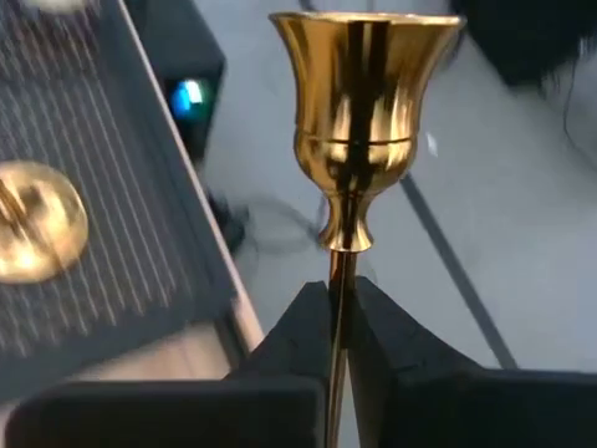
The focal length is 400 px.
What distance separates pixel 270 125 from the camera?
5.033 feet

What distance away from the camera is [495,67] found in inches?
80.76

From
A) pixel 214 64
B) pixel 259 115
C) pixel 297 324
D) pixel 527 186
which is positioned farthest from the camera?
pixel 527 186

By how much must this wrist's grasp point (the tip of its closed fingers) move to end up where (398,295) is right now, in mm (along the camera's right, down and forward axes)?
(339, 230, 1299)

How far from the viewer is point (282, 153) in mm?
1499

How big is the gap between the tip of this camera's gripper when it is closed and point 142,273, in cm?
18.1

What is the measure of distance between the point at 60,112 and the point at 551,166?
2.18 metres

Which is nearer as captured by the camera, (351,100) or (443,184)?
(351,100)

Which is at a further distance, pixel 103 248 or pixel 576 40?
pixel 576 40

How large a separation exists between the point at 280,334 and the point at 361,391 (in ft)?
0.07

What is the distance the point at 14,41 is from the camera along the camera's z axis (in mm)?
287

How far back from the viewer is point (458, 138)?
5.950 ft

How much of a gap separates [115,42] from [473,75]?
6.835ft

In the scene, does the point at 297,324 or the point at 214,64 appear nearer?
the point at 297,324

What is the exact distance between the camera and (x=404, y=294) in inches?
55.81

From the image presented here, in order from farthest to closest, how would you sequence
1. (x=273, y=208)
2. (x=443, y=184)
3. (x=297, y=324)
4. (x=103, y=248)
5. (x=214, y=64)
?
(x=443, y=184) > (x=273, y=208) > (x=214, y=64) > (x=103, y=248) > (x=297, y=324)

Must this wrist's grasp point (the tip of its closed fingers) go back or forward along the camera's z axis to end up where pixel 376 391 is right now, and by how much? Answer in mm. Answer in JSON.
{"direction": "back", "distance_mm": 39}

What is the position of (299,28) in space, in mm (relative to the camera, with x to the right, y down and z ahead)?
(0, -40, 82)

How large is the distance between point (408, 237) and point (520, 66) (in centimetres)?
113.7

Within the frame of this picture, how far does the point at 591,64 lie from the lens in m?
2.31

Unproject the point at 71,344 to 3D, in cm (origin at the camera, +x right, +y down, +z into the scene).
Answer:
(-13.0, 6.9, 22.7)

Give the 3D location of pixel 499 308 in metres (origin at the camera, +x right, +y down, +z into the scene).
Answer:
(0.761, 0.318, 1.525)

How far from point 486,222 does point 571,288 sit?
0.45 m

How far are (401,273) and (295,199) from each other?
461 mm

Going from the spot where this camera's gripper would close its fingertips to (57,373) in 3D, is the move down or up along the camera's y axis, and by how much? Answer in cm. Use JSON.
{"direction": "down", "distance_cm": 6.4}

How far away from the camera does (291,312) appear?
8.1 centimetres

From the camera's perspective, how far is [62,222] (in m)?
0.24
